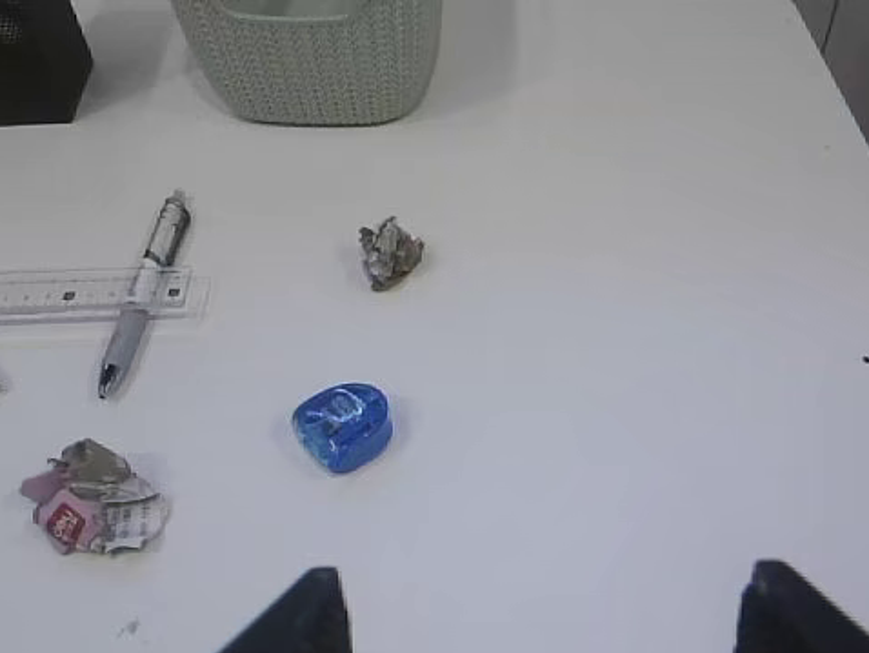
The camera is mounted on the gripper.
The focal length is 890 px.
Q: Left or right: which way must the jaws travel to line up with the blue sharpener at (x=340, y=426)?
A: Hmm, left.
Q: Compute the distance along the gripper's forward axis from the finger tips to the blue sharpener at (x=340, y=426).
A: Roughly 25.1 centimetres ahead of the tips.
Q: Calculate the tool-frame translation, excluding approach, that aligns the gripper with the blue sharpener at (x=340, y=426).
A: Shift 8.2 centimetres to the left and 9.7 centimetres down.
